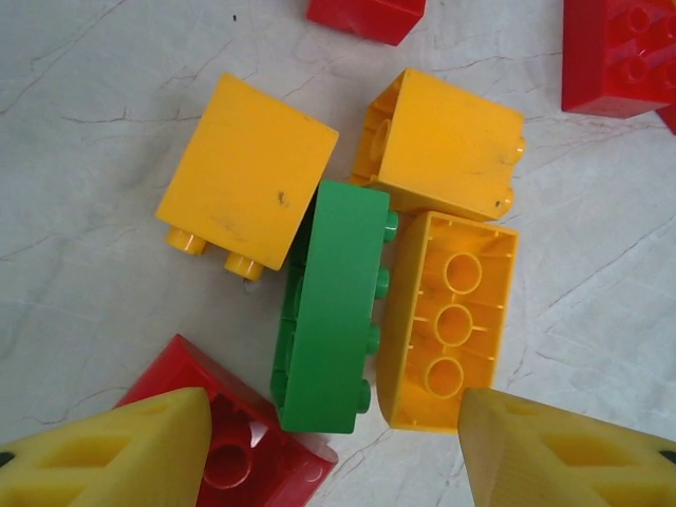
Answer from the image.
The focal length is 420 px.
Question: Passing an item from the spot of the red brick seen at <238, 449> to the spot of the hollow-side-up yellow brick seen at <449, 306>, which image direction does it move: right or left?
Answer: right

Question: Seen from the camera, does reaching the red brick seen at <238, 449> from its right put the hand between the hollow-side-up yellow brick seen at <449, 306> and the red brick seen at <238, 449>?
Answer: yes

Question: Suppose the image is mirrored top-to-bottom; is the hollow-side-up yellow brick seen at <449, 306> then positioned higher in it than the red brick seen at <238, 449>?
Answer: no

